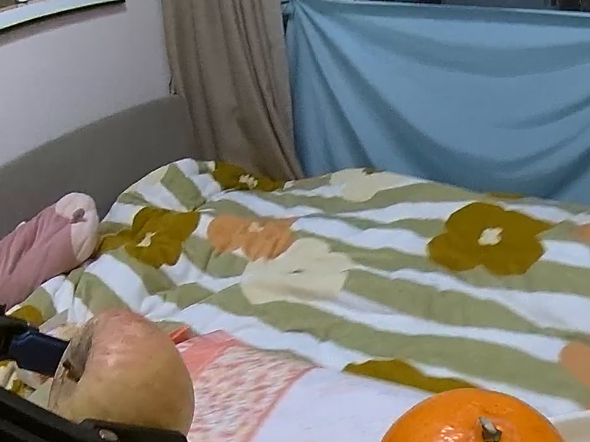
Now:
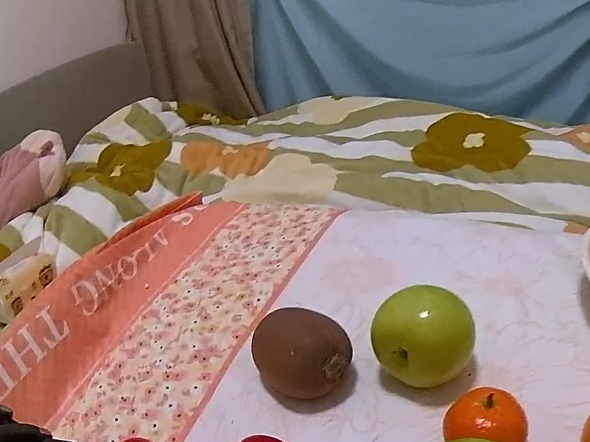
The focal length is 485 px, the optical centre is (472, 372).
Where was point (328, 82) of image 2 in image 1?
[366, 149]
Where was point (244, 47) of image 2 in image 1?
[282, 109]
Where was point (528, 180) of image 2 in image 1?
[536, 289]
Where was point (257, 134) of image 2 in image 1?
[288, 206]
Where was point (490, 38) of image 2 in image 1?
[526, 111]
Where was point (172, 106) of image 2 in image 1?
[209, 167]
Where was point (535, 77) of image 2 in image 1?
[571, 154]
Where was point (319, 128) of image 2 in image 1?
[347, 204]
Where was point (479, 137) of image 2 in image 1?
[496, 233]
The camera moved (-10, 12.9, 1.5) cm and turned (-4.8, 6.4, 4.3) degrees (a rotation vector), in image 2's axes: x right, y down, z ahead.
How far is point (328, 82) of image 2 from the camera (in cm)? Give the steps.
In image 1: (366, 149)
Lens distortion: too large to triangulate
Depth ≈ 136.2 cm
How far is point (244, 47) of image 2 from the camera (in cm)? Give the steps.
In image 1: (282, 109)
Lens distortion: too large to triangulate
Depth ≈ 116.4 cm
